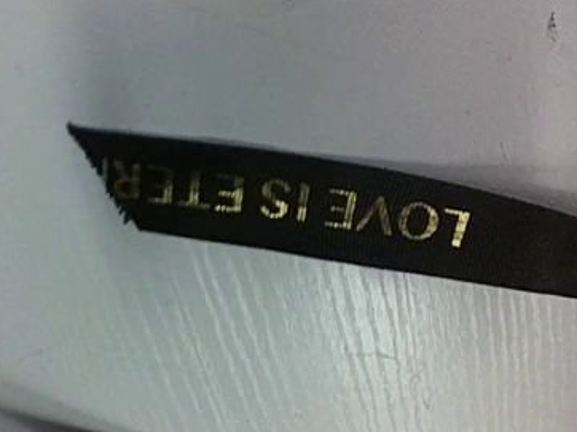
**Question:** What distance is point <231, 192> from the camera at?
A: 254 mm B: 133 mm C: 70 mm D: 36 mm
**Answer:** B

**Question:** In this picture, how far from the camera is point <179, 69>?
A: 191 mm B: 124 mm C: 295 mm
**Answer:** B

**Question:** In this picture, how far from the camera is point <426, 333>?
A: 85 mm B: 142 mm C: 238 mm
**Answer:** B

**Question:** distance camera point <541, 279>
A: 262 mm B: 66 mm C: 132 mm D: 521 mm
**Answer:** C

